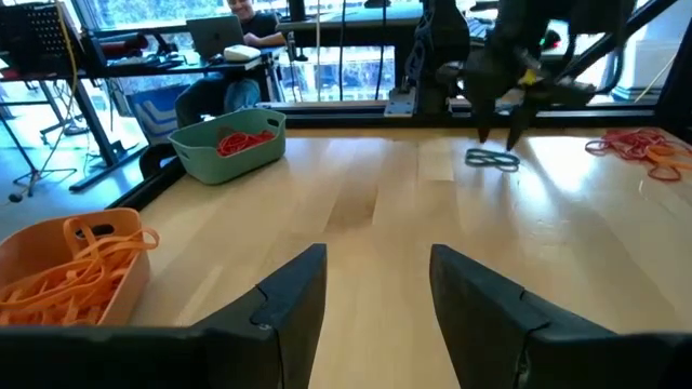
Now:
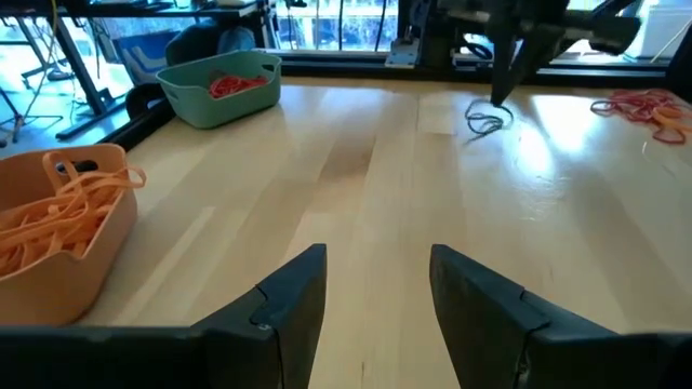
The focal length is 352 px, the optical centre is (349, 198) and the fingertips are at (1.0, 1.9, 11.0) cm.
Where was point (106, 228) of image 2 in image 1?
[122, 291]
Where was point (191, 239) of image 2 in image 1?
[201, 300]
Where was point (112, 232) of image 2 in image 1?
[127, 295]
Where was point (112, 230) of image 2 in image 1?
[127, 293]
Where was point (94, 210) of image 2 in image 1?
[110, 273]
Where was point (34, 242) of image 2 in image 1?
[51, 308]
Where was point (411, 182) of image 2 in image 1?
[414, 231]
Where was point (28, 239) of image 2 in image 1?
[46, 306]
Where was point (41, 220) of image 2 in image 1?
[59, 286]
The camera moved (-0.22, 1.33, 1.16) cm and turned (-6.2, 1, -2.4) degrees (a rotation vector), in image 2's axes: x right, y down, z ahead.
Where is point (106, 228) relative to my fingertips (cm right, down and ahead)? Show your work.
Match in image 1: (122, 291)
Lens distortion: small, but there's too little parallax to triangulate reliably
Depth by eye ≈ 24.6 cm
Right of the camera ≈ -17.2 cm
Down from the camera ≈ 2.2 cm
From the fingertips = (right, down, depth) − fingertips = (-17.2, 2.2, 24.6) − (1.0, 1.9, 11.0) = (-18.2, 0.3, 13.6) cm
If I closed now, would that point be between the fingertips? no
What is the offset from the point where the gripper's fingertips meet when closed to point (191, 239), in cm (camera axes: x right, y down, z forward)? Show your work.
Match in image 1: (201, 300)
Lens distortion: small, but there's too little parallax to triangulate reliably
Depth by eye ≈ 28.4 cm
Right of the camera = (x − centre x) × depth ÷ focal length = (191 − 349) × 28.4 ÷ 352 = -12.7 cm
Down from the camera = (y − centre y) × depth ÷ focal length = (239 − 198) × 28.4 ÷ 352 = 3.3 cm
From the fingertips = (right, down, depth) − fingertips = (-12.7, 3.3, 28.4) − (1.0, 1.9, 11.0) = (-13.7, 1.4, 17.4) cm
If I closed now, would that point be between the fingertips? no
